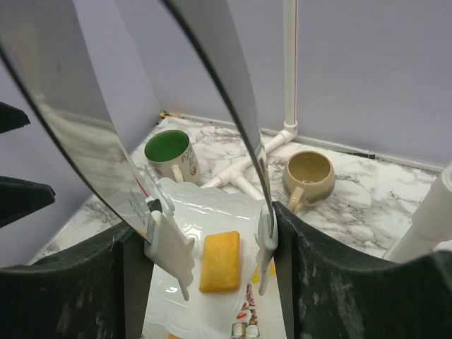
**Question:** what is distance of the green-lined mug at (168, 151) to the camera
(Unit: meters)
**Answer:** It's roughly 0.660 meters from the lens.

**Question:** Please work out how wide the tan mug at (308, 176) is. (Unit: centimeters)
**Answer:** My estimate is 9.5 centimeters.

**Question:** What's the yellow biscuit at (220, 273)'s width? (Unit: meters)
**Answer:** About 0.034 meters, judging by the image.

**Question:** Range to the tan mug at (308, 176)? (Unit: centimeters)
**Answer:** I'd say 57.8 centimeters.

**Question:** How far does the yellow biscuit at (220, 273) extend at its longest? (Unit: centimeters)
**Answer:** I make the yellow biscuit at (220, 273) about 5.3 centimeters.

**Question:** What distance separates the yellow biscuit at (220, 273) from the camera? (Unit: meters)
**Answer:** About 0.244 meters.

